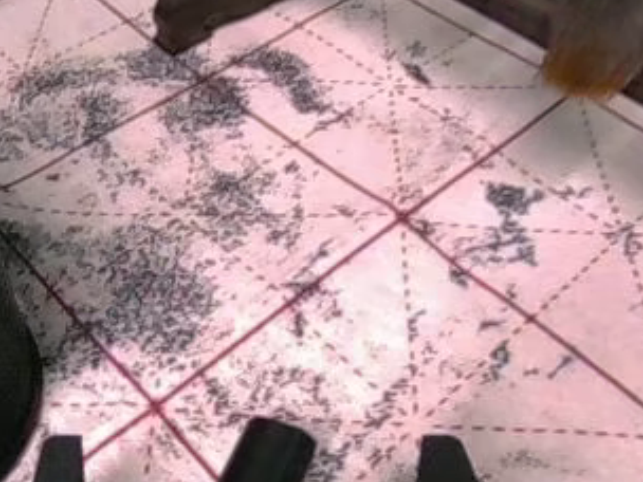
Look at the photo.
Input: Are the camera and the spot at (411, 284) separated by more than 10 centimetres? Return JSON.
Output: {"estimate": true}
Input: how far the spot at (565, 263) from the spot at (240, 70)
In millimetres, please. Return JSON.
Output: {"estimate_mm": 137}
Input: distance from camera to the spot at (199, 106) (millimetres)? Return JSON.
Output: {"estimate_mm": 302}
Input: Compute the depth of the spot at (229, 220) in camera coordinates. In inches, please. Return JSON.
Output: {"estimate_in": 10.6}
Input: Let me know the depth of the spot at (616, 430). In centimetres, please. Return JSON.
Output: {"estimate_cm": 23.4}
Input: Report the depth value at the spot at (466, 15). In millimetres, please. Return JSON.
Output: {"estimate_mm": 350}
